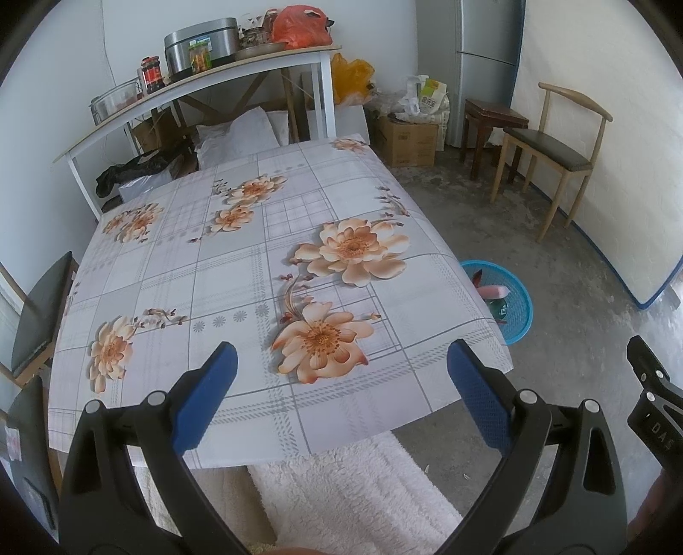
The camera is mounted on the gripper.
how far is the surface at (353, 236) from the basket at (519, 303) in real life
I need it in inches. Use a full sentence.
The direct distance between the basket at (519, 303) and the surface at (353, 236) works out to 20.2 in.
Can you tell me which is farther away, the worktop at (239, 273) or the basket at (519, 303)? Use a full sentence.
Comparing how far the worktop at (239, 273) and the basket at (519, 303) are from the camera, the farther is the basket.
Of the surface at (386, 311) and the surface at (532, 267), which is a longer way from the camera? Use a full sentence.
For the surface at (386, 311) versus the surface at (532, 267), the deeper object is the surface at (532, 267).
Find the depth of the fluffy white rug at (350, 491). I need it in inches. Use a full sentence.
In camera coordinates, the fluffy white rug at (350, 491) has a depth of 6.3 in.
From the camera's point of view, is the surface at (313, 118) more than 80 in away?
No
Distance, the worktop at (239, 273) to the fluffy white rug at (350, 491) (inches)? Use a full sentence.
The fluffy white rug at (350, 491) lies at a distance from the worktop at (239, 273) of about 10.2 in.
Tell me the distance from the viewpoint to the surface at (353, 236). I need it in inches. Use a full sentence.
The surface at (353, 236) lies at roughly 12.6 in from the camera.
